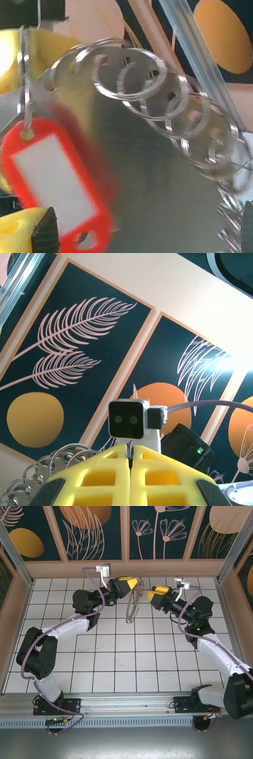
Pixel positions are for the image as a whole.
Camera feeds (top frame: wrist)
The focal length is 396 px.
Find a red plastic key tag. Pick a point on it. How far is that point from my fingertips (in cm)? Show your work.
Where the fingertips would meet: pixel (149, 226), depth ≈ 9.3 cm
Red plastic key tag: pixel (57, 185), depth ≈ 12.3 cm
Ahead = object depth - fingertip depth = 12.3 - 9.3 = 3.0 cm
Right of the fingertips ≈ -2.8 cm
Down from the fingertips ≈ -0.2 cm
Total distance = √(ahead² + right² + down²) = √(3.0² + (-2.8)² + (-0.2)²) = 4.1 cm
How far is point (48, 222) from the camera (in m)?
0.086
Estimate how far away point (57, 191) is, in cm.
12.3
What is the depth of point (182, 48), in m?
0.905
